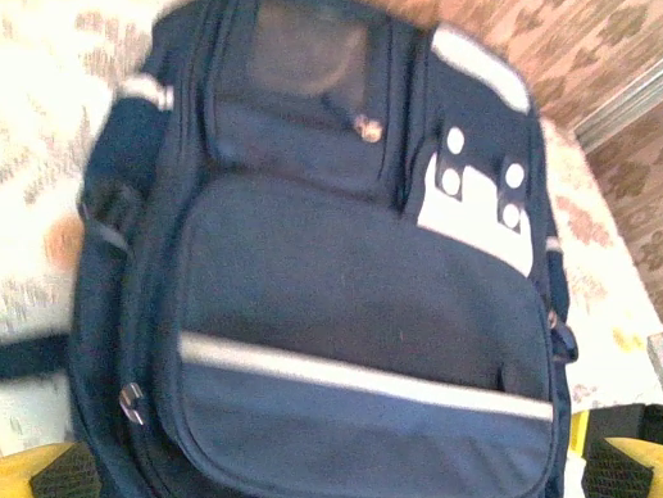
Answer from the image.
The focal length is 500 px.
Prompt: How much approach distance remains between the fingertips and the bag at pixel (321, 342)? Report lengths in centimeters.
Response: 14.1 centimeters

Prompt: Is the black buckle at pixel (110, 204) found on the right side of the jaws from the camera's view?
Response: no

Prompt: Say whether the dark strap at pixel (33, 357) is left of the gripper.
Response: yes

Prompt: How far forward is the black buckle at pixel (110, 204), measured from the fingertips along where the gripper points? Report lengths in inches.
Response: 7.3 inches

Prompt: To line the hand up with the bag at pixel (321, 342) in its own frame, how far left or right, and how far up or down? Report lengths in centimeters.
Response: 0.7 centimeters left, 6.3 centimeters down

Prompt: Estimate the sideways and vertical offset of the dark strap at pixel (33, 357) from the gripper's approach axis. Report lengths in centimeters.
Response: 16.2 centimeters left, 8.2 centimeters down

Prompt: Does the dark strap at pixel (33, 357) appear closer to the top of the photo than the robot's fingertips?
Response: yes

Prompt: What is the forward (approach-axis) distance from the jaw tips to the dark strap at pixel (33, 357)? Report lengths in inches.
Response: 6.0 inches

